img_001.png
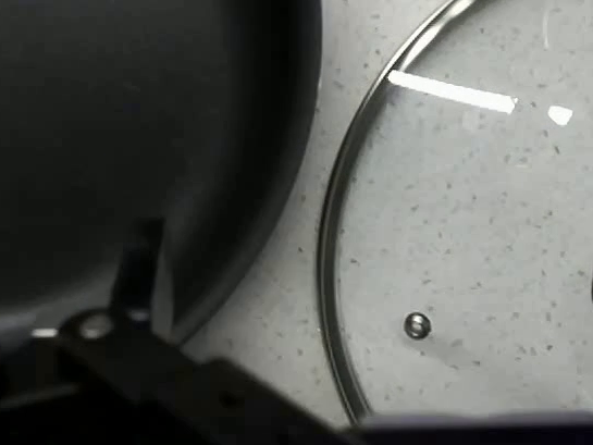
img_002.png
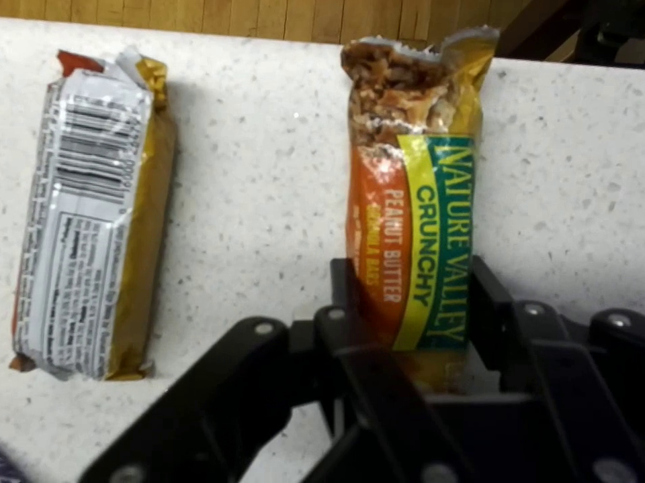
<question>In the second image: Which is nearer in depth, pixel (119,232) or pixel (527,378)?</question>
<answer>Pixel (527,378)</answer>
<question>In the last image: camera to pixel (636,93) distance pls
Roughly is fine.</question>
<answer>164 millimeters</answer>
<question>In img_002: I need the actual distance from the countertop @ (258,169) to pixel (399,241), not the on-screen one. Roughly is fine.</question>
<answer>61 millimeters</answer>
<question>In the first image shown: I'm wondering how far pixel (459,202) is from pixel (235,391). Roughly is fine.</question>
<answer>250 millimeters</answer>
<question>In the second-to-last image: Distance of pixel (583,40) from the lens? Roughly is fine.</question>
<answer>322 millimeters</answer>
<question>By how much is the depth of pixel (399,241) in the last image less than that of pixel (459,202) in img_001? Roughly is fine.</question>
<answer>183 millimeters</answer>
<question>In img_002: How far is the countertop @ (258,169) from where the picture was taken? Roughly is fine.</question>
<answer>178 millimeters</answer>
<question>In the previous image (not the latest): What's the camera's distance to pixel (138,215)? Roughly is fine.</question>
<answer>314 millimeters</answer>
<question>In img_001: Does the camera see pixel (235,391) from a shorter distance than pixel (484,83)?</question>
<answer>Yes</answer>
